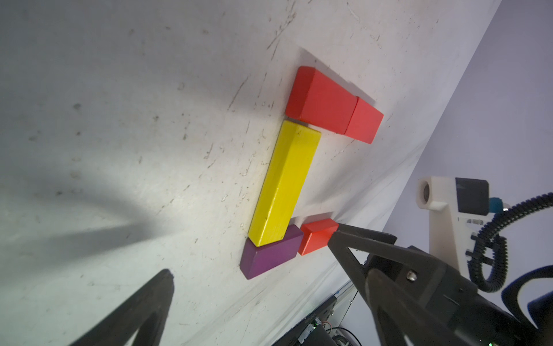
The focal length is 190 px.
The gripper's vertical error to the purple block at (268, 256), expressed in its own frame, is 0.04 meters down.
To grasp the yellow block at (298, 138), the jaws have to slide right.
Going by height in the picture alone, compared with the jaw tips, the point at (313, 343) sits lower.
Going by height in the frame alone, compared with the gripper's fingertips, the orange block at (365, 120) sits higher.
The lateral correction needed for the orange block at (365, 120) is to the right.
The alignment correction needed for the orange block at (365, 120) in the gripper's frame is 0.08 meters to the right and 0.05 meters up.
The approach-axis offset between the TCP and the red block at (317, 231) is 0.09 meters.
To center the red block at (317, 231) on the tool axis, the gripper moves 0.05 meters to the right and 0.06 meters down.
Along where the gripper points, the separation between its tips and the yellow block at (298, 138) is 0.06 meters.
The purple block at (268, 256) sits 0.07 meters from the gripper's fingertips.
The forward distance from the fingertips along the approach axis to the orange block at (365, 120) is 0.11 meters.
